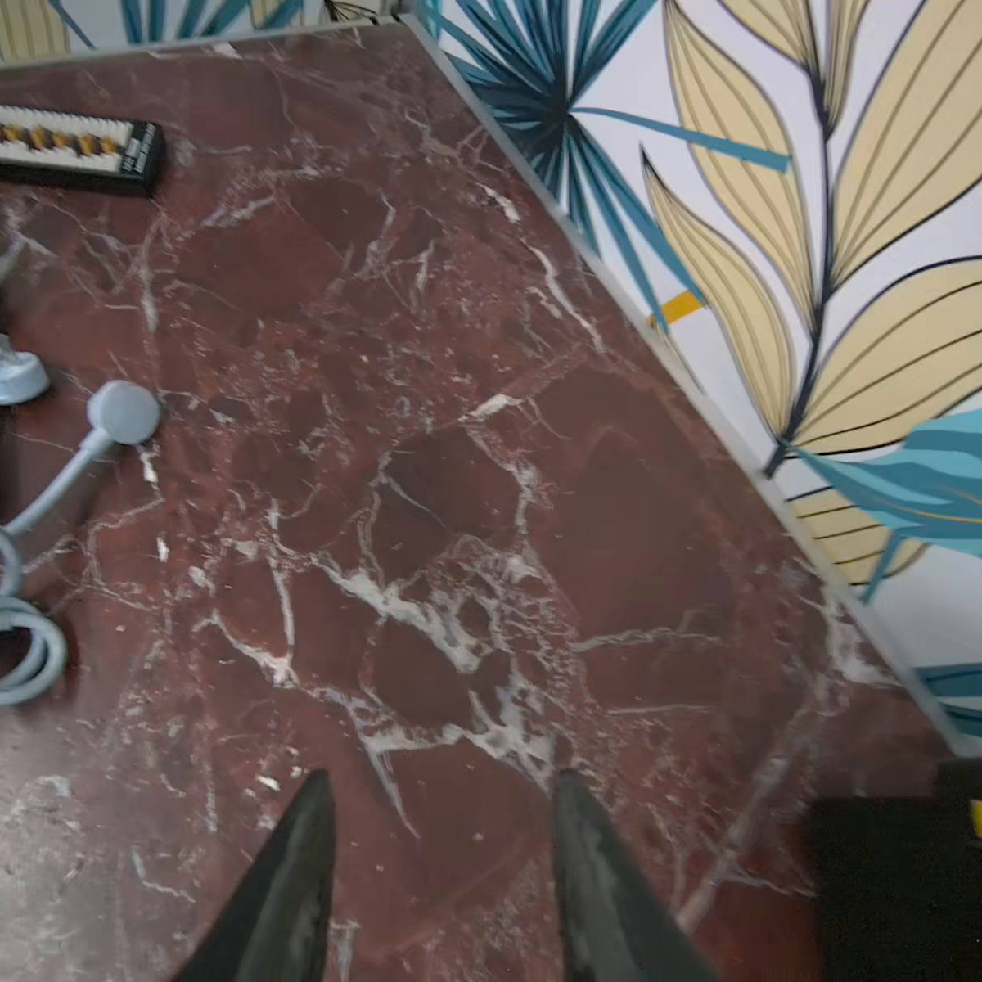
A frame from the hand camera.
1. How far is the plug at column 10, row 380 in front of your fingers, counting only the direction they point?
Counting only the direction the gripper points, the plug at column 10, row 380 is ahead of the jaw tips by 268 millimetres.
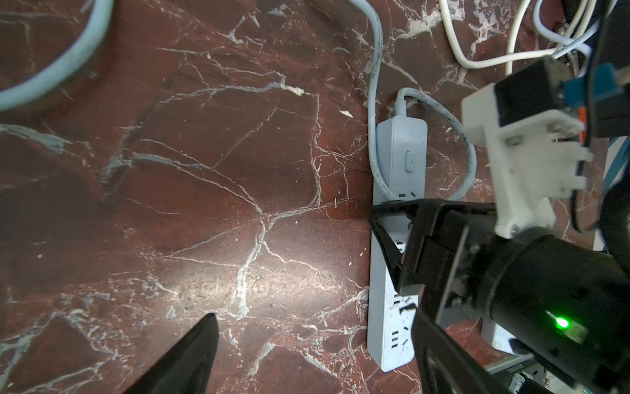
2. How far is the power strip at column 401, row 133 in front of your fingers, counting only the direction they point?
Counting only the direction the gripper points, the power strip at column 401, row 133 is ahead of the jaw tips by 142 millimetres.
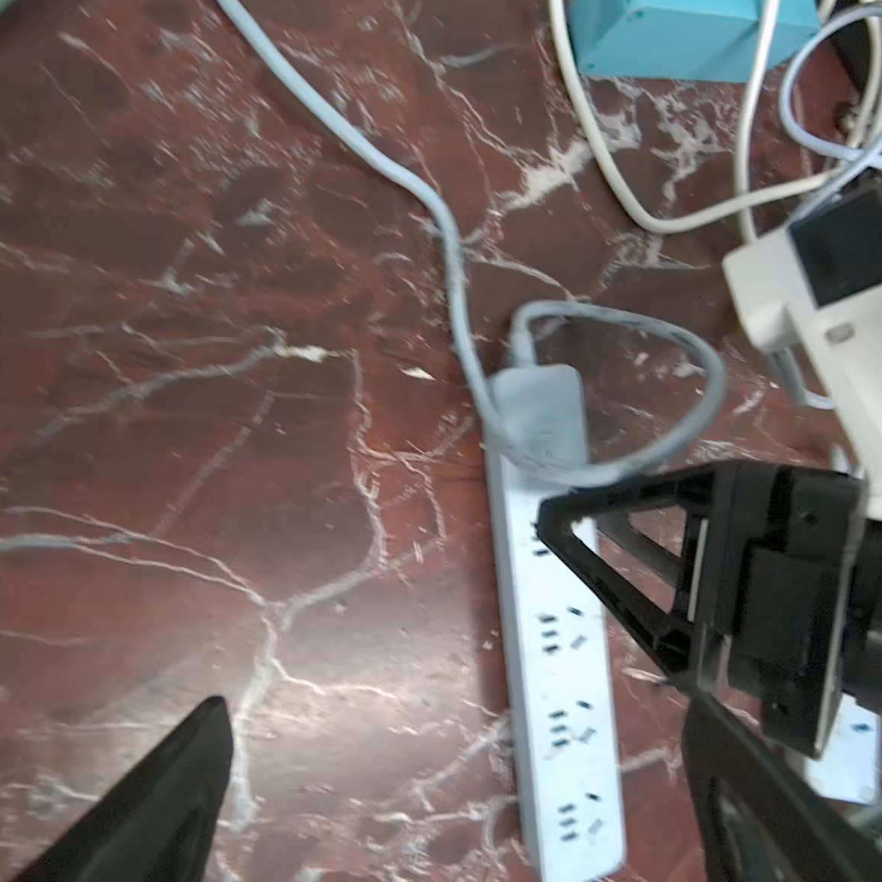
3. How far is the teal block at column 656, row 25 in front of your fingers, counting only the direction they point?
Counting only the direction the gripper points, the teal block at column 656, row 25 is ahead of the jaw tips by 259 millimetres.
